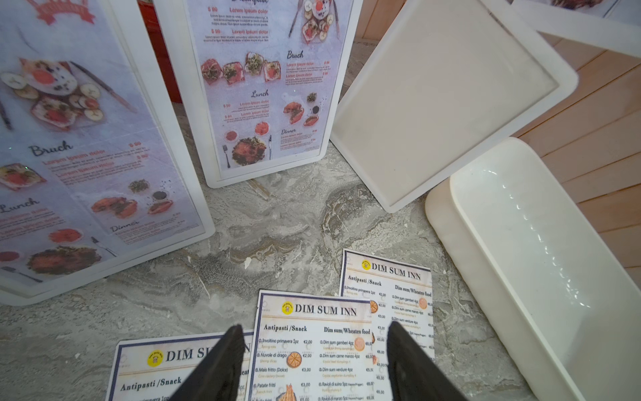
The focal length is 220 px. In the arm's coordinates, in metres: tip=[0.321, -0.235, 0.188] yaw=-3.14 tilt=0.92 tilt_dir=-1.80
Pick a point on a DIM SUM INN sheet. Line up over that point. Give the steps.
DIM SUM INN sheet: pixel (310, 362)
Going straight down, the gripper lands at: (269, 319)
Offset right in the image ≈ 0.047 m
Offset up in the image ≈ -0.040 m
Image right, in the arm's axes = (cos(yaw), sin(yaw)) = (cos(-3.14), sin(-3.14)) = (-1.000, -0.002)
Image up, in the arm's axes = (-sin(yaw), cos(yaw)) = (0.002, -1.000)
Move = offset right × image right + offset up × image up = 0.047 × (-1.000, -0.002) + (-0.040) × (0.002, -1.000) = (-0.047, 0.040) m
Goal = tip + move = (0.321, -0.235) + (-0.047, 0.040) = (0.274, -0.195) m
Distance to move = √((-0.047)² + 0.040²) = 0.062 m
Lined up before the move (within 0.02 m)? 0.062 ≥ 0.02, so no
